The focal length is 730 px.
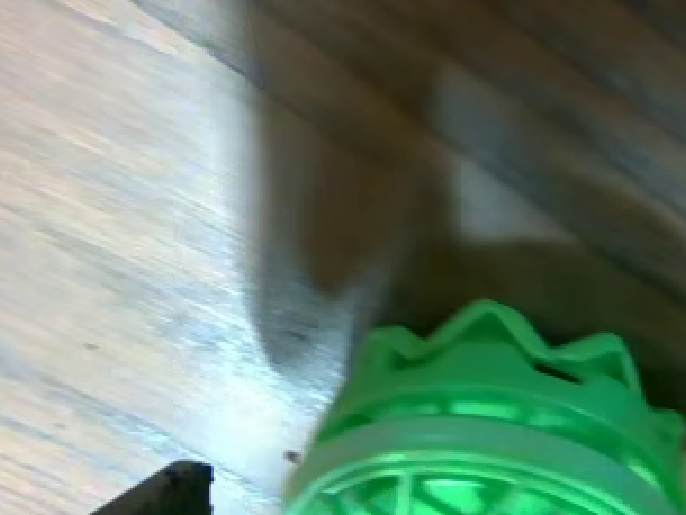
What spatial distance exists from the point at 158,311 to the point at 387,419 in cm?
4.4

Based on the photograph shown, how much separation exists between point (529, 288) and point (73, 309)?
2.68 inches

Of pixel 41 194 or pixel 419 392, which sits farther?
pixel 41 194

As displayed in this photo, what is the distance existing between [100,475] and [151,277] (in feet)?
0.185

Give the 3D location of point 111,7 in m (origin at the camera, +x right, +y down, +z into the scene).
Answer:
(-0.024, -0.027, 0.082)

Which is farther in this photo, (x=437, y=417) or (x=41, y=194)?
(x=41, y=194)

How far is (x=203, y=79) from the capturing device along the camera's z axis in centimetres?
8.4

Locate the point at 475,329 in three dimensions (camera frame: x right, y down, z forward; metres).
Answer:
(0.016, 0.009, 0.089)

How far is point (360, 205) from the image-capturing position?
88 millimetres

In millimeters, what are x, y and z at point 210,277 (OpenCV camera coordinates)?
(-17, 3, 103)

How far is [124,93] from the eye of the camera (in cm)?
8.8

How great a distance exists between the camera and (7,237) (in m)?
0.110

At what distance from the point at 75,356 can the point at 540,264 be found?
7.6cm

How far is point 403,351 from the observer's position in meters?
0.091

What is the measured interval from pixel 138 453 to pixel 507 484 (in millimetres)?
80

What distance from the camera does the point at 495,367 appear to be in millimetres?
82

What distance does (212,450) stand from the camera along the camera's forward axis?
0.129 metres

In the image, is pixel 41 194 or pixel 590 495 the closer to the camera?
pixel 590 495

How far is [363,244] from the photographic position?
0.300ft

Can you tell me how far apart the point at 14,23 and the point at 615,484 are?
83 mm

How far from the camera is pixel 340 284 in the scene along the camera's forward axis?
0.097 metres
